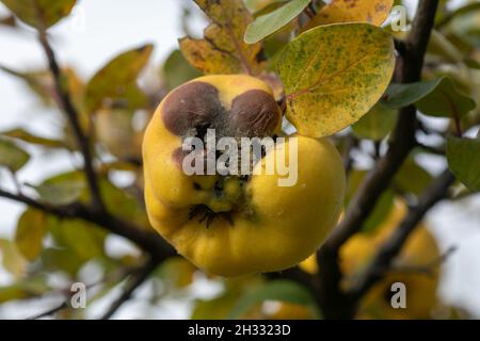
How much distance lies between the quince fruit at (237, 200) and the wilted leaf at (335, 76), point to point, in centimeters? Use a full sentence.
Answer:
The straight-line distance between the quince fruit at (237, 200) and the wilted leaf at (335, 76) is 6.7 centimeters.
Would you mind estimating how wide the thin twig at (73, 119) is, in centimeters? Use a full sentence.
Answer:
The span of the thin twig at (73, 119) from edge to edge is 0.6 centimeters.
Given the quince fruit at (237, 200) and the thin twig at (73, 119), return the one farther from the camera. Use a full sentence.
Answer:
Out of the quince fruit at (237, 200) and the thin twig at (73, 119), the one further from the camera is the thin twig.
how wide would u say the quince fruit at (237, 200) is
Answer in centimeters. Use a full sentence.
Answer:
The quince fruit at (237, 200) measures 8.6 centimeters across.
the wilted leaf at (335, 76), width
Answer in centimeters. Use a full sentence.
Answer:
The wilted leaf at (335, 76) is roughly 4.2 centimeters across.
